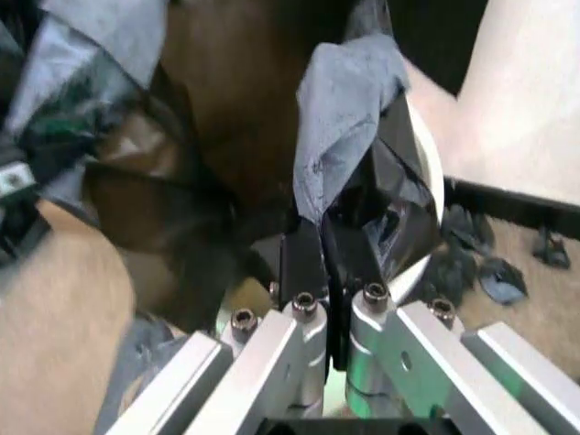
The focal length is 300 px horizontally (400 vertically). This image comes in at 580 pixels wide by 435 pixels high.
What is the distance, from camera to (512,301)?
46.1cm

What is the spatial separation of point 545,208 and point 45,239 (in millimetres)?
947

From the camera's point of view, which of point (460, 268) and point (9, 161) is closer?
point (9, 161)

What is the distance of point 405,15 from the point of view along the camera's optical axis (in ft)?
1.251

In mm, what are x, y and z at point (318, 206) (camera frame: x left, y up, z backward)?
(-11, 3, -115)

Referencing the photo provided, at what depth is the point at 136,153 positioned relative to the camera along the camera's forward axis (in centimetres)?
19.4

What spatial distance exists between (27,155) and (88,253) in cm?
49.8

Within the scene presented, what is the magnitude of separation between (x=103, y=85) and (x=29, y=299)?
547 millimetres

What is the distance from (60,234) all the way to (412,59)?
2.326 feet

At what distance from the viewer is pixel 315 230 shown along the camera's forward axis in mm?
115

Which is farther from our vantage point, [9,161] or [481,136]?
[481,136]

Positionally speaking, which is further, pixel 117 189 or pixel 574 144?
pixel 574 144

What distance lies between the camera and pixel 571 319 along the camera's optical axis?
0.441 m

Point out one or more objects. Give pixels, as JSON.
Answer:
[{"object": "bag", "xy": [349, 135]}]

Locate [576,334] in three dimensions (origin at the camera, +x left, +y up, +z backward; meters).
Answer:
(-0.413, -0.127, -0.429)

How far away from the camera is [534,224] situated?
51.8 centimetres

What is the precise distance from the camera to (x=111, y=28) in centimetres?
17.5

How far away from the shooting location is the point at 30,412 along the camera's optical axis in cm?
44.1
